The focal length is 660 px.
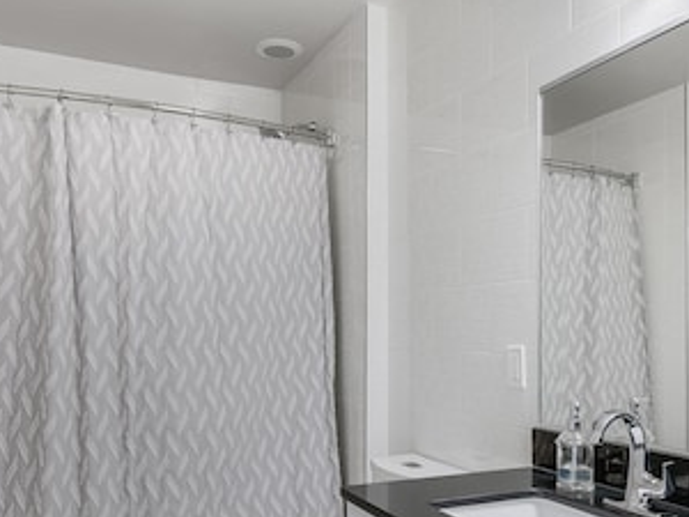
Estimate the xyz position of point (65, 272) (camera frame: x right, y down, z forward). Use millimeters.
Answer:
(-900, 56, 2188)

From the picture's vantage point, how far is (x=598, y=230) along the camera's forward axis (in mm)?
1575

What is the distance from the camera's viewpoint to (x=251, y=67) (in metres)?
3.06

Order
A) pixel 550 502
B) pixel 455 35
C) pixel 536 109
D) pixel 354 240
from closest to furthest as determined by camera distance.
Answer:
pixel 550 502
pixel 536 109
pixel 455 35
pixel 354 240

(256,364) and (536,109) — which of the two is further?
(256,364)

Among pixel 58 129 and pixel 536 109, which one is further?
pixel 58 129

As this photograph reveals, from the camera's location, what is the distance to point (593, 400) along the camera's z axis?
1.53m

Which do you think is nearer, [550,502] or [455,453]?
[550,502]

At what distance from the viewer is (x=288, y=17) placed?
8.56ft

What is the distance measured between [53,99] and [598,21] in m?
1.95

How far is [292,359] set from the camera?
8.25 feet

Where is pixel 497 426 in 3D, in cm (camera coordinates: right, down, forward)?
(44, 48, 183)

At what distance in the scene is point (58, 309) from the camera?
2.16 m

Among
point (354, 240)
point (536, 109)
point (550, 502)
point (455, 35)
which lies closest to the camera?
point (550, 502)

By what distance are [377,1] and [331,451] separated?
1.68 meters

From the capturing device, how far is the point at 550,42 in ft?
5.70

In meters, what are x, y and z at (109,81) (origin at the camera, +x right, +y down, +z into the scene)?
(-1.01, -0.74, 3.00)

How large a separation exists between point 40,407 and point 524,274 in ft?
5.15

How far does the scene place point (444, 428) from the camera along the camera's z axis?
207 centimetres

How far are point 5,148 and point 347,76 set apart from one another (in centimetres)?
123

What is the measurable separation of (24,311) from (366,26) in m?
1.55

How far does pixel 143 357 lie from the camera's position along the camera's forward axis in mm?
2270

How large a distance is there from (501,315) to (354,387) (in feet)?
2.75
